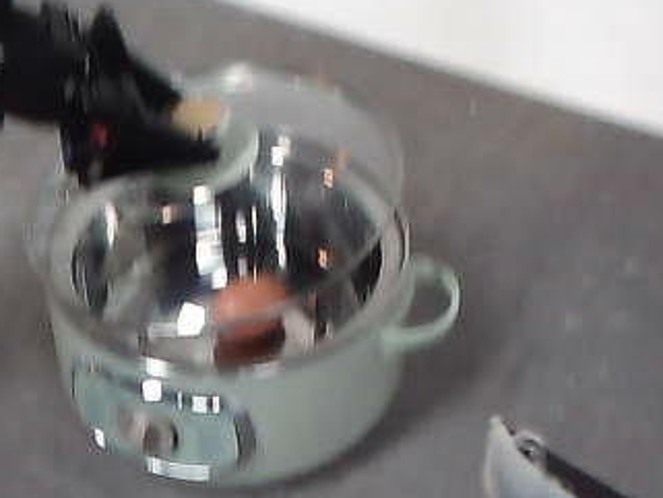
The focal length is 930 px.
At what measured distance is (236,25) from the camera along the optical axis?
104.4 centimetres

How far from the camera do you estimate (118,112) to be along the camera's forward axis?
545 millimetres

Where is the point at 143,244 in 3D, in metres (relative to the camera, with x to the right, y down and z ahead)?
(-0.136, -0.003, 0.665)

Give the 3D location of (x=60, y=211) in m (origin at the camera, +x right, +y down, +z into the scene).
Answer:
(-0.181, -0.025, 0.610)

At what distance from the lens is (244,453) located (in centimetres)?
55.8

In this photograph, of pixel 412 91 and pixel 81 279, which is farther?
pixel 412 91

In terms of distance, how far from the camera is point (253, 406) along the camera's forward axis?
535mm

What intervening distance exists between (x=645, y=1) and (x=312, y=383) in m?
0.509

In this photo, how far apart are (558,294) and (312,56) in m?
0.397

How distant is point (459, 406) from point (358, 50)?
1.552 feet

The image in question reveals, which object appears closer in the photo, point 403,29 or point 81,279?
point 81,279

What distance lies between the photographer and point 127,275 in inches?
26.17

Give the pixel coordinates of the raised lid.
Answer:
[302, 118]

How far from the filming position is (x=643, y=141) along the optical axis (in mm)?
902

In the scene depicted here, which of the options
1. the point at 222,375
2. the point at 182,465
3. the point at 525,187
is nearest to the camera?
the point at 222,375

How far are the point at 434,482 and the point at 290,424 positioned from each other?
0.419 ft

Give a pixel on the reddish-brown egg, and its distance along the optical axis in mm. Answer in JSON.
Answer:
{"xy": [255, 306], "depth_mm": 642}

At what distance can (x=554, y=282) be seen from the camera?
0.764 m

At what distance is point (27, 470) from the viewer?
2.026 ft

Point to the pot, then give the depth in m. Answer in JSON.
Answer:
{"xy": [259, 397], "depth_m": 0.532}
